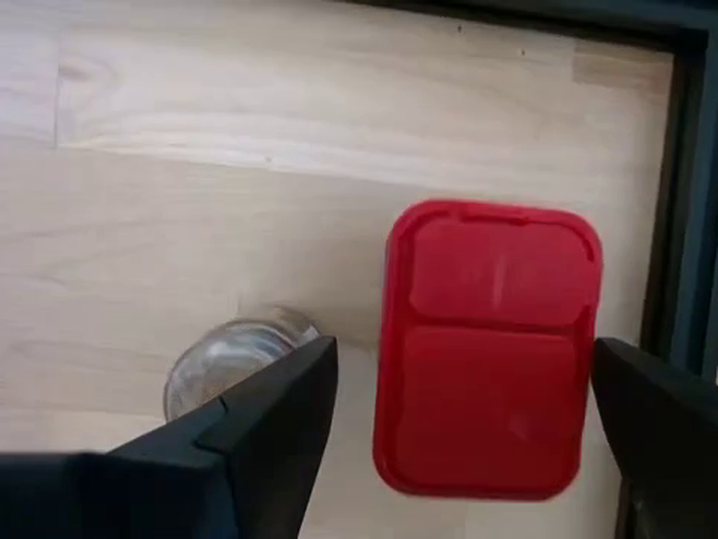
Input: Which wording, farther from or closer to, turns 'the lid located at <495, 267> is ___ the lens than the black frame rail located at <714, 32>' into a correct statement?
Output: closer to
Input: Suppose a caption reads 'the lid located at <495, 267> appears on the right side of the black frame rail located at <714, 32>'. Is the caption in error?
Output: yes
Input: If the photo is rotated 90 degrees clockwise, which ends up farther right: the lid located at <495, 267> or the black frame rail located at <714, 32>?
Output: the black frame rail
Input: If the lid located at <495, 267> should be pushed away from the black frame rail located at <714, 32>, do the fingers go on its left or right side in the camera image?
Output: right
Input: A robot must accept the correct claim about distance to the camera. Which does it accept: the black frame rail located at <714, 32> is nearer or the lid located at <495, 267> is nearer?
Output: the lid is nearer
